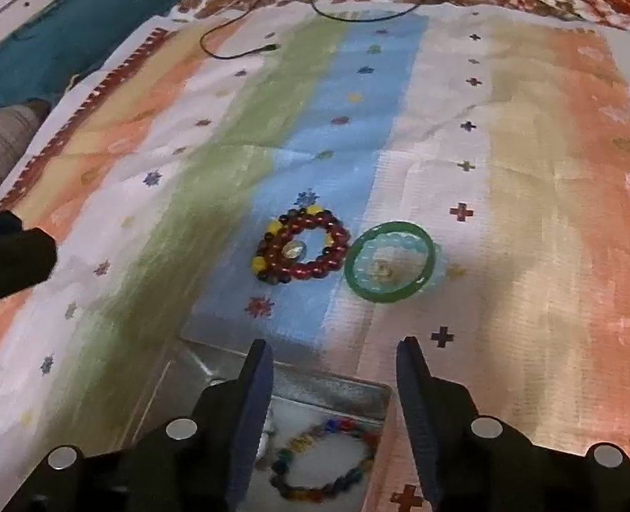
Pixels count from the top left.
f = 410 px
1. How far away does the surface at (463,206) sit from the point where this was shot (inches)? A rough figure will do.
13 inches
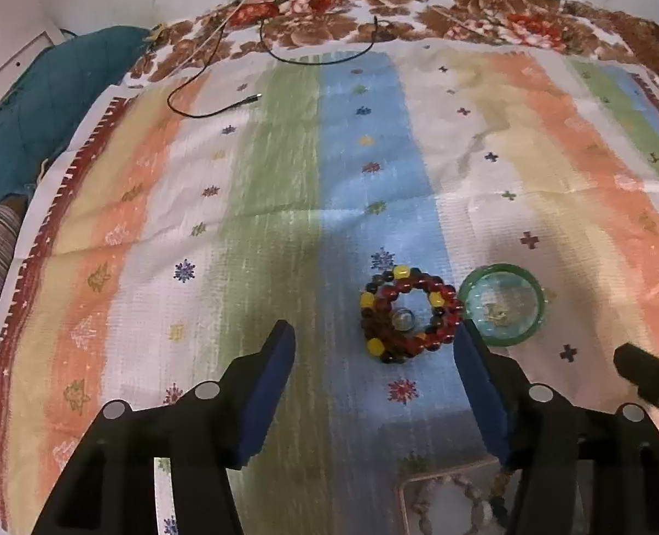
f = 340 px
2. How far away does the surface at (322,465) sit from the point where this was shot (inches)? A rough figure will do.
8 inches
